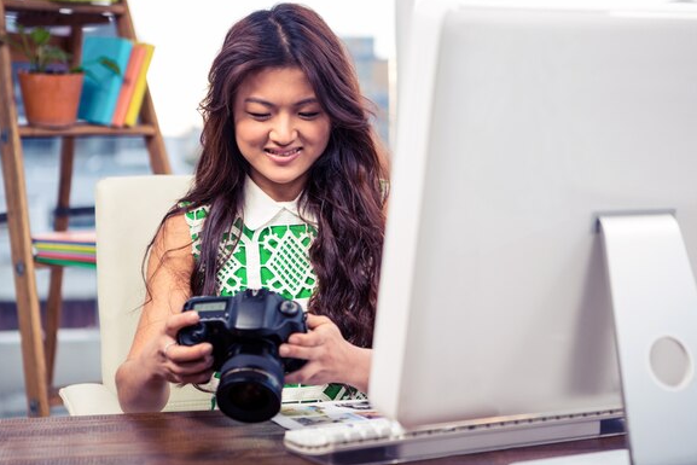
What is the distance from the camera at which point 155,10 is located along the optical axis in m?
3.29

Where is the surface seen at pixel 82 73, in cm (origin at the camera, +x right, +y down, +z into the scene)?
(-67, -40, 273)

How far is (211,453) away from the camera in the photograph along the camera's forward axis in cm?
113

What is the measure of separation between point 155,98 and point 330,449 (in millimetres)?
2401

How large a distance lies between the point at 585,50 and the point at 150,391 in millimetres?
825

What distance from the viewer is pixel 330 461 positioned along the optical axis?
106 cm

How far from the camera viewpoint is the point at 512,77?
2.87 ft

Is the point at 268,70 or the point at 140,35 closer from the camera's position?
the point at 268,70

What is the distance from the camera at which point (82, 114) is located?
2819mm

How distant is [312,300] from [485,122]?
34.8 inches

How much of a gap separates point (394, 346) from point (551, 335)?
5.9 inches

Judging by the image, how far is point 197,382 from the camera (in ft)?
4.10

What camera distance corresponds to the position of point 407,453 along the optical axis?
1.08 m

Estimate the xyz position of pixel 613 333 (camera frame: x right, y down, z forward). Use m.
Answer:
(0.24, 0.09, 0.98)

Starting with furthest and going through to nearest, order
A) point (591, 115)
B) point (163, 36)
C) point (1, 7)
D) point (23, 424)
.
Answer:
point (163, 36) > point (1, 7) > point (23, 424) > point (591, 115)

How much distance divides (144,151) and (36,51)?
30.2 inches

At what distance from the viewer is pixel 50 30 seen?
114 inches

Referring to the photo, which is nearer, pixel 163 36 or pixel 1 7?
pixel 1 7

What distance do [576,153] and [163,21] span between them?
2.55 metres

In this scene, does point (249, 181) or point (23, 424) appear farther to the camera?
point (249, 181)

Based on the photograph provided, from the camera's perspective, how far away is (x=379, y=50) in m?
3.40

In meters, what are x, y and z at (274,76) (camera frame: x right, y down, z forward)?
(-0.11, -0.23, 1.64)

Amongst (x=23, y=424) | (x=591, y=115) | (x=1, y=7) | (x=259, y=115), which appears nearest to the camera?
(x=591, y=115)
